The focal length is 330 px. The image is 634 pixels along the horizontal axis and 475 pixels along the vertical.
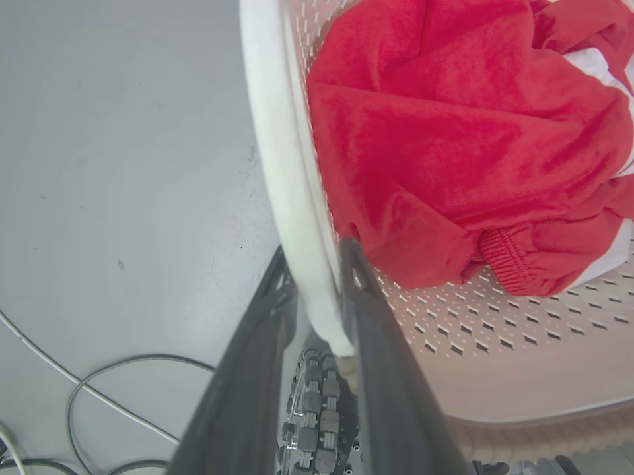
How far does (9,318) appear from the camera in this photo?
322mm

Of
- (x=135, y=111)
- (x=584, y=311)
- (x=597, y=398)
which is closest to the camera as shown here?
(x=597, y=398)

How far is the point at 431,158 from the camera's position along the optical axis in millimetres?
203

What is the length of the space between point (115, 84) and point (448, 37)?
0.265 meters

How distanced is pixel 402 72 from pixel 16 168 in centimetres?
34.2

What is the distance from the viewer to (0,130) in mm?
283

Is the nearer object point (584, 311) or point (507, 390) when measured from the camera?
point (507, 390)

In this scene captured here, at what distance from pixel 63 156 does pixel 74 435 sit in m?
0.291

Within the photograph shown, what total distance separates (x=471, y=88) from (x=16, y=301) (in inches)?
17.21

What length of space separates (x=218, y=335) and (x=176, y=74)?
235mm

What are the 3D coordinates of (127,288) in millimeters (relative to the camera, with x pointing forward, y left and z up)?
(308, 177, -48)

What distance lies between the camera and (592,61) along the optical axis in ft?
0.638

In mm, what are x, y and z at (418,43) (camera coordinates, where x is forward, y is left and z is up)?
(212, -69, 132)

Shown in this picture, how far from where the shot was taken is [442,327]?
0.183m

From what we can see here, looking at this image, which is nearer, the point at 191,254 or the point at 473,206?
the point at 473,206

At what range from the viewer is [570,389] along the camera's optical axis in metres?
0.134

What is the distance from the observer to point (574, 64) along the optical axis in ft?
0.637

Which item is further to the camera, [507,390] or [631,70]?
[631,70]

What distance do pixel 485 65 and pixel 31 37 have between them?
36.1 centimetres

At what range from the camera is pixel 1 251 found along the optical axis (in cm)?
30.7

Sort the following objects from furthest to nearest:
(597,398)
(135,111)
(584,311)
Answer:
(135,111)
(584,311)
(597,398)

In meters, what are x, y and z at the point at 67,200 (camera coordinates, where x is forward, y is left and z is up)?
(0.293, 0.225, 0.034)

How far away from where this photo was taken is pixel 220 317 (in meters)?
0.310
